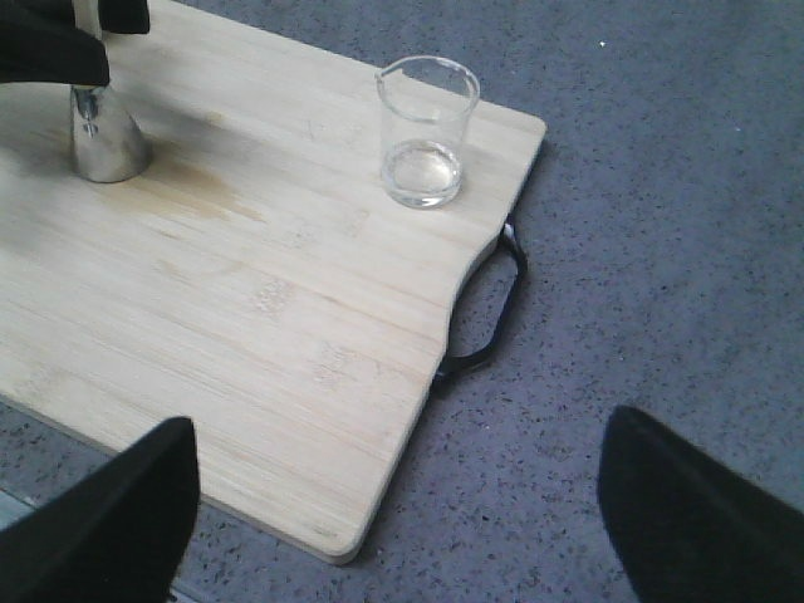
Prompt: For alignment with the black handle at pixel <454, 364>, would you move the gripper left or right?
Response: Right

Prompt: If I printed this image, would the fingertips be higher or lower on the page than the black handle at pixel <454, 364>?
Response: Lower

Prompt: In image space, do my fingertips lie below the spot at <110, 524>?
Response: No

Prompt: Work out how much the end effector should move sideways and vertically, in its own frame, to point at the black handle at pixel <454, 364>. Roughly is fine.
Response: Right by 2 centimeters / down by 6 centimeters

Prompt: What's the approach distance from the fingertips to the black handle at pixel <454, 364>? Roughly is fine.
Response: About 15 centimeters

